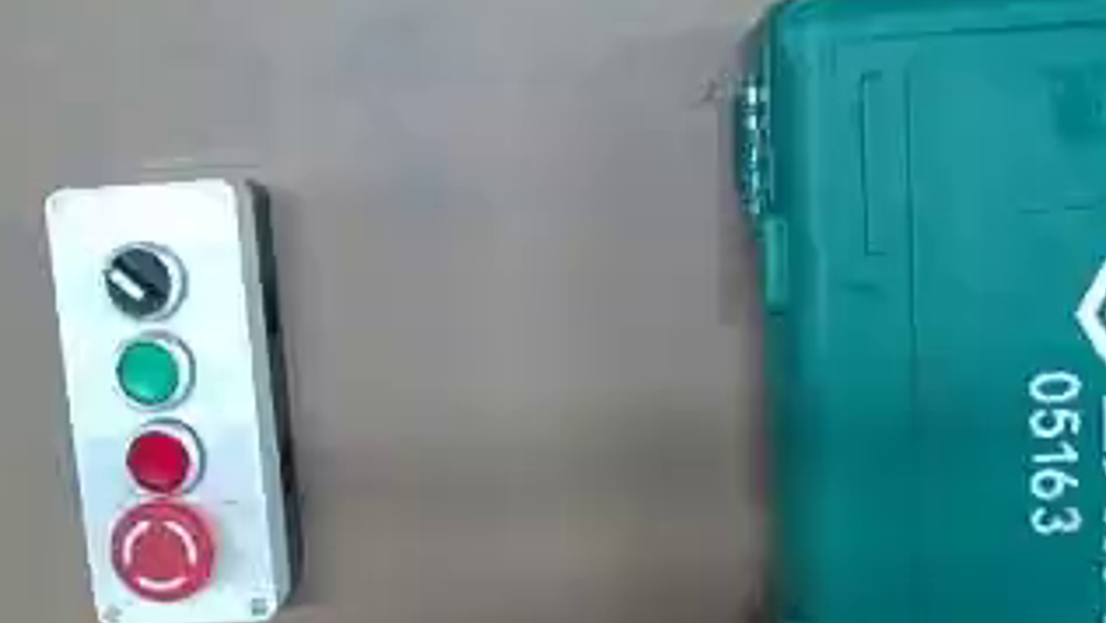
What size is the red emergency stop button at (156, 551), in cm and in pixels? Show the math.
Actual size: about 3.7 cm
Endpoints: (113, 551), (215, 551)
Size in pixels = 215 - 113 = 102 px
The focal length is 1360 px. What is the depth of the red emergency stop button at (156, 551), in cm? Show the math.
Distance from the camera = focal length * actual size / size in pixels = 1360 * 3.7 / 102 = 49.3 cm
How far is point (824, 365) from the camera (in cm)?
50.0
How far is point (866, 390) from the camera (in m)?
0.499
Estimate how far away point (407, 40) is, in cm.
54.8
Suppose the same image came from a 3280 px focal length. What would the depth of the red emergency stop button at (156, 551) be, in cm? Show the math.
Distance from the camera = focal length * actual size / size in pixels = 3280 * 3.7 / 102 = 119.0 cm
